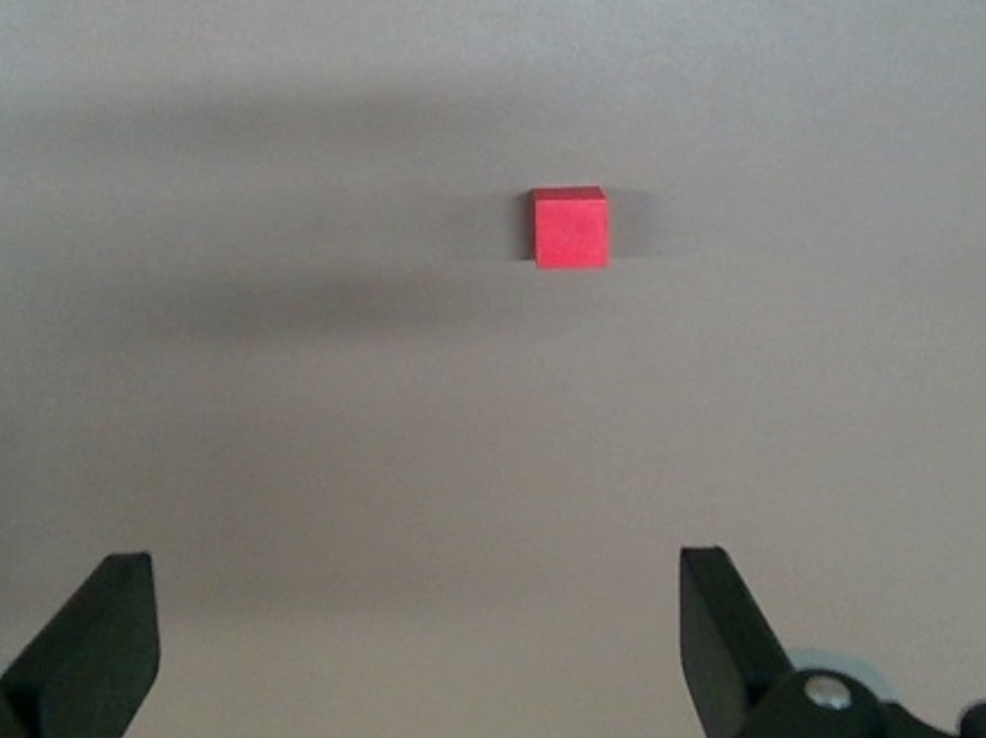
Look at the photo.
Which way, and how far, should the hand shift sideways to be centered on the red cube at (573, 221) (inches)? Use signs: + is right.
2.4

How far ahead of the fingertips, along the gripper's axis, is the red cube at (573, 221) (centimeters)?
28.1

